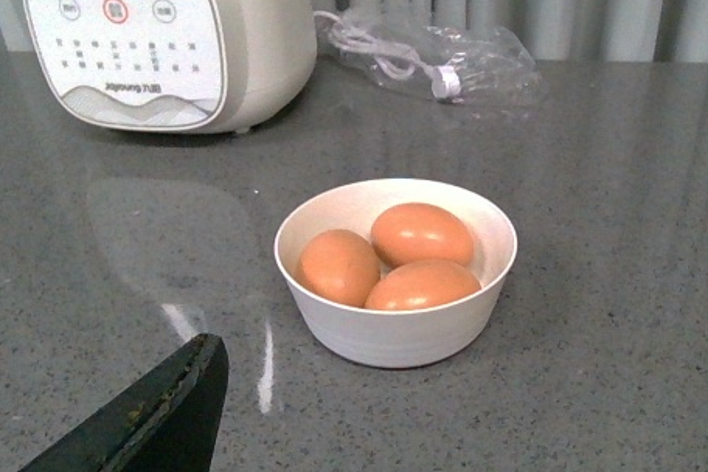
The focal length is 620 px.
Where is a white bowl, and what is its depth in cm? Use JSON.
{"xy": [371, 337], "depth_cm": 27.1}
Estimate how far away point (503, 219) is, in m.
0.316
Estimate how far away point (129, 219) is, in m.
0.406
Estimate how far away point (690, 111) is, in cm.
58.6
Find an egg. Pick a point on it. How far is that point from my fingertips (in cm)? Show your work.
Where the fingertips would meet: pixel (464, 351), depth ≈ 10.0 cm
Egg: pixel (426, 283), depth ≈ 27.7 cm
Forward = object depth − fingertip depth = 27.7 − 10.0 = 17.7 cm
Right of the fingertips ≈ -0.3 cm
Down from the fingertips ≈ 0.9 cm
Distance = √(forward² + right² + down²) = √(17.7² + (-0.3)² + 0.9²) = 17.7 cm
